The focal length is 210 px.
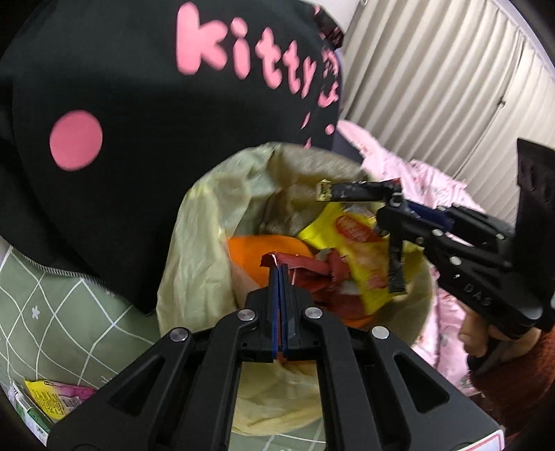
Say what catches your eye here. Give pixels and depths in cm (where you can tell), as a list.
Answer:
- black wrapper (354, 191): 15.0 cm
- red wrapper (312, 269): 14.2 cm
- green checked sheet (51, 312)
- pale yellow bag (194, 243): 12.0 cm

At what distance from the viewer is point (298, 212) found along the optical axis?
0.214 m

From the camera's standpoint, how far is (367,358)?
2.40 inches

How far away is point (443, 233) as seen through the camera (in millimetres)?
107

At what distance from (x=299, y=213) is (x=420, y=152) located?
6.491 ft

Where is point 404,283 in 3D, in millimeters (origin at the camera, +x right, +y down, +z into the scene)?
(99, 47, 138)

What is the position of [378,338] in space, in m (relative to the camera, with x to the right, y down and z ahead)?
(0.037, 0.041, 0.062)

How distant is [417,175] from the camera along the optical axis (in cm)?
126.8

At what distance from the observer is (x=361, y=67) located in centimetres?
129.8

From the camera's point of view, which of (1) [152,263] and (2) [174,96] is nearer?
(2) [174,96]

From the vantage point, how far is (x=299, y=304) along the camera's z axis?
0.088 metres

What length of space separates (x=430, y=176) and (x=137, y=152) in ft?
5.327

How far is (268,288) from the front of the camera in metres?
0.097

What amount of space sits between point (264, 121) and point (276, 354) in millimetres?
222

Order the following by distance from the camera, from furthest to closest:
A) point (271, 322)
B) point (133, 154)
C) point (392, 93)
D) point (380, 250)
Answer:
point (392, 93), point (380, 250), point (133, 154), point (271, 322)

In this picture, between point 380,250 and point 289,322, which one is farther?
point 380,250

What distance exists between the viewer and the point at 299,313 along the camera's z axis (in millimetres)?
82

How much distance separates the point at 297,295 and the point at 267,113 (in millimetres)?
199
